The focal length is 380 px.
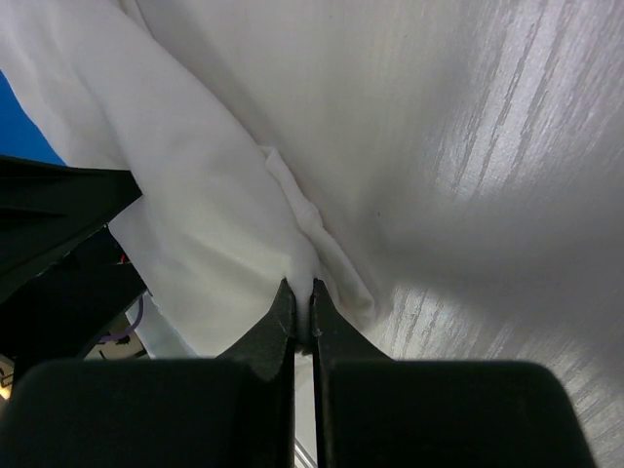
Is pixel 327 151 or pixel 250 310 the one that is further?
pixel 250 310

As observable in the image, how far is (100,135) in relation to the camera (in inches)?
7.01

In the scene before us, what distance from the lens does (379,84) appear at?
0.105 m

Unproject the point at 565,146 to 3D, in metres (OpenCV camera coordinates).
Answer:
(0.052, -0.018, 0.077)

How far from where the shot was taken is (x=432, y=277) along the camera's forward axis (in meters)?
0.120

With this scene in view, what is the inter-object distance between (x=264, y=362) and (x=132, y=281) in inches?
7.85

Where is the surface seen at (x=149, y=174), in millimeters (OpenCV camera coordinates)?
(-70, -27, 165)

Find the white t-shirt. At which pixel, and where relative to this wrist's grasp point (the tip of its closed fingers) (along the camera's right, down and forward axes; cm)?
(215, 215), offset (-3.6, -2.8, 0.5)

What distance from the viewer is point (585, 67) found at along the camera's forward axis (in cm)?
6.9

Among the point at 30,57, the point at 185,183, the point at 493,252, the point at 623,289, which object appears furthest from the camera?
the point at 30,57

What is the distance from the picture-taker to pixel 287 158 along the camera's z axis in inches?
6.08

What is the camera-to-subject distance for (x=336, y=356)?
78 millimetres

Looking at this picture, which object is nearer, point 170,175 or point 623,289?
point 623,289

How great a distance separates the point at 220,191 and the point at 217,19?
70mm

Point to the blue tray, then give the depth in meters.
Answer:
(19, 128), 0.325 meters

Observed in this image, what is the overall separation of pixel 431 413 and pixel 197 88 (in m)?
0.159

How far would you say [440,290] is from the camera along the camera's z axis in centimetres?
11.9

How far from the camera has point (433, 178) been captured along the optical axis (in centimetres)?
10.5
